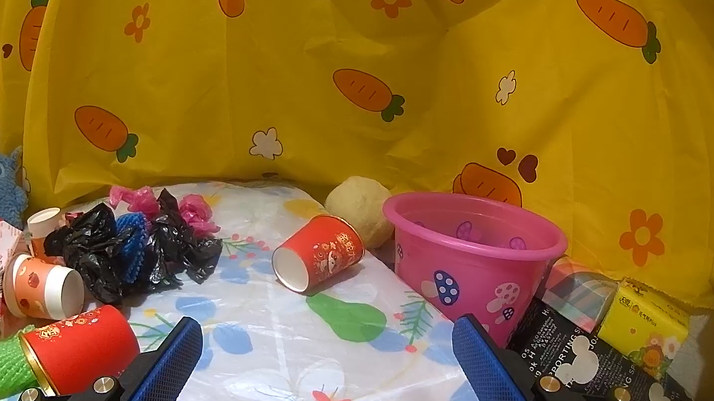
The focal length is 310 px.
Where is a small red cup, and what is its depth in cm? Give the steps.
Pixel: (327, 244)
Edges: (276, 273), (353, 229)
Size in the image = sqrt((353 - 276)**2 + (273 - 229)**2) = 89 px
Real size ~ 9.9 cm
Distance = focal length * real size / size in the image = 310 * 9.9 / 89 = 34.5 cm
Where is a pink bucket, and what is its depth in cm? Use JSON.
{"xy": [474, 255], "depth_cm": 25.8}
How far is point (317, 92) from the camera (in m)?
0.587
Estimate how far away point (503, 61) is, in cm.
43.4
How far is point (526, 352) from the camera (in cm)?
36.7
